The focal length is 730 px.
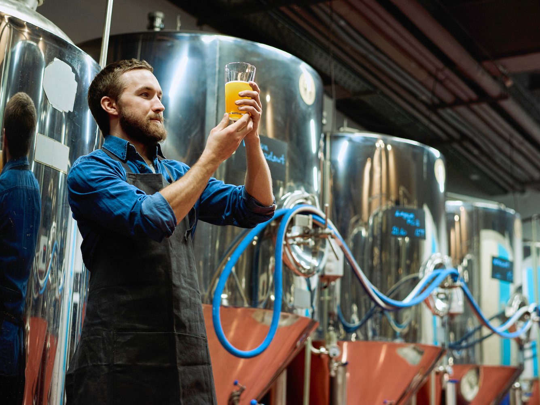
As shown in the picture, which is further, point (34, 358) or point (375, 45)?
point (375, 45)

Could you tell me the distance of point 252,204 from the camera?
218cm

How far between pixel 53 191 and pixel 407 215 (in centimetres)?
290

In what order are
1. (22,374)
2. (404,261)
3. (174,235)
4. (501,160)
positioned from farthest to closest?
(501,160) → (404,261) → (22,374) → (174,235)

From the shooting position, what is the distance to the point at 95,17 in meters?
4.42

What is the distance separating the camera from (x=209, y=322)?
3.29 metres

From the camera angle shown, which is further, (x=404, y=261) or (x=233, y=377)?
(x=404, y=261)

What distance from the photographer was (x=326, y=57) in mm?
6135

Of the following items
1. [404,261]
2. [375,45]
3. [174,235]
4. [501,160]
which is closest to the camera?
[174,235]

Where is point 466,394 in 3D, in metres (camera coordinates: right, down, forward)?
(1.67, 1.64, 6.25)

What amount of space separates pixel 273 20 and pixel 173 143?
242 centimetres

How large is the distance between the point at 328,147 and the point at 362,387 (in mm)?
1616

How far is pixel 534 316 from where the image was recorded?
6.73 meters

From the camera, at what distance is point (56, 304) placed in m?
2.58

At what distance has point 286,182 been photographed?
3.65m

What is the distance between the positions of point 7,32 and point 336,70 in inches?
166

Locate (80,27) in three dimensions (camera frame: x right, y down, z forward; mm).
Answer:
(-1122, -1039, 4311)

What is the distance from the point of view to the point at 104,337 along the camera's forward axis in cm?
186

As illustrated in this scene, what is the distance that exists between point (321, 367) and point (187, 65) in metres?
2.53

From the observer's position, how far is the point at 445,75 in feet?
21.7

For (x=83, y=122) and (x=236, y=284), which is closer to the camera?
(x=83, y=122)

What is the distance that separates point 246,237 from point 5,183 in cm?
126

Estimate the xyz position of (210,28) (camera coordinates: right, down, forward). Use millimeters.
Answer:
(-456, -1343, 5624)
